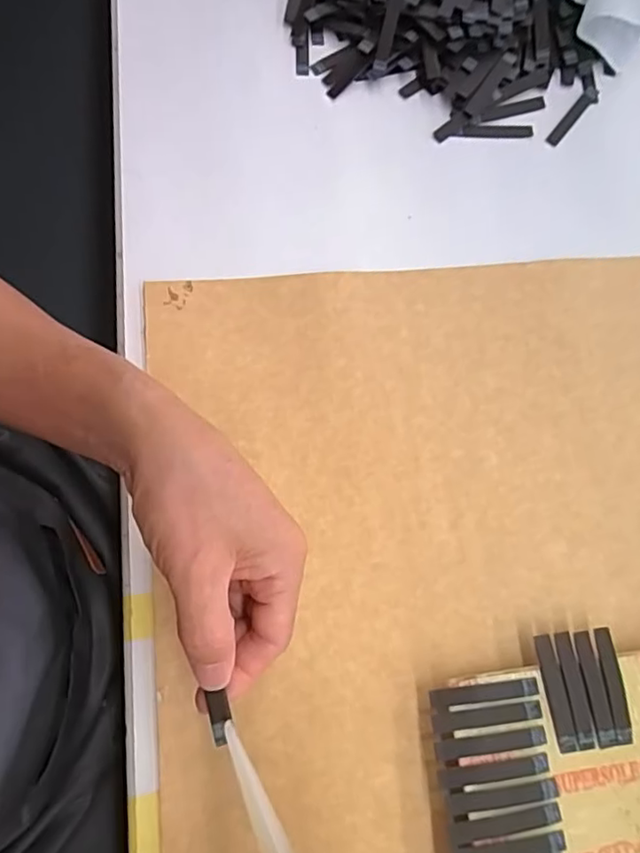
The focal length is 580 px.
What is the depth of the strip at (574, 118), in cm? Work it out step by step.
Edge pixels: (591, 96), (547, 143)
Actual size ≈ 4.7 cm
Apparent size = √((591 − 547)² + (143 − 96)²) = 64 px
Distance from the camera = focal length × actual size / apparent size = 580 × 4.7 / 64 = 42.6 cm
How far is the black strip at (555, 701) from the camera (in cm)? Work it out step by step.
Edge pixels: (541, 635), (570, 752)
Actual size ≈ 6.6 cm
Apparent size = √((570 − 541)² + (752 − 635)²) = 121 px
Distance from the camera = focal length × actual size / apparent size = 580 × 6.6 / 121 = 31.6 cm
